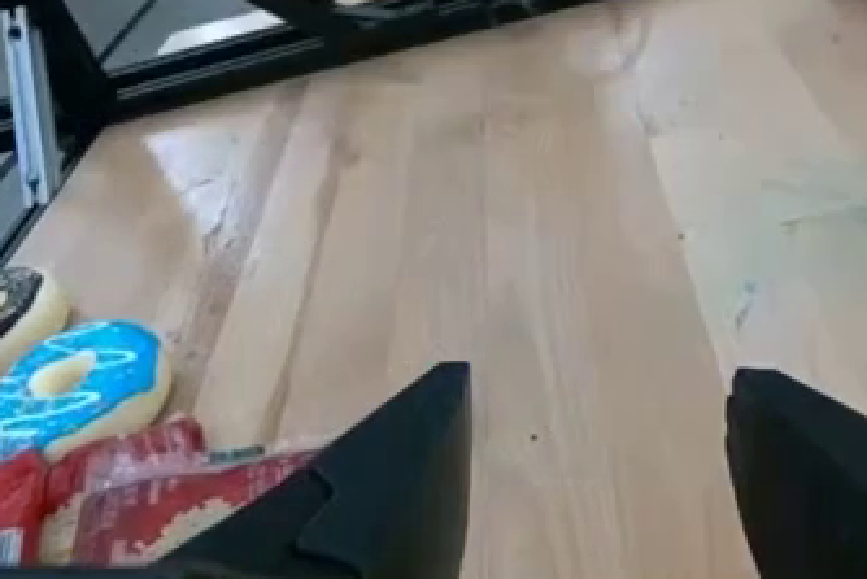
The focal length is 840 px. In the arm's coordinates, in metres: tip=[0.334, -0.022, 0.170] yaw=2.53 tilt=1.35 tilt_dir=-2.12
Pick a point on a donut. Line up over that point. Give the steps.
Donut: pixel (1, 310)
Going straight down, the gripper lands: below the picture
Gap right in the picture: about -0.325 m
Gap up in the picture: about 0.269 m
Picture right, in the arm's axes = (cos(yaw), sin(yaw)) = (cos(2.53), sin(2.53)) = (-0.819, 0.574)
Picture up, in the arm's axes = (-sin(yaw), cos(yaw)) = (-0.574, -0.819)
Move = gap right * picture right + gap up * picture up = -0.325 * (-0.819, 0.574) + 0.269 * (-0.574, -0.819) = (0.112, -0.407) m
Goal = tip + move = (0.334, -0.022) + (0.112, -0.407) = (0.446, -0.429) m
Length of the move = sqrt(0.112^2 + (-0.407)^2) = 0.422 m
Lined up before moving (within 0.02 m)? 0.422 >= 0.02, so no
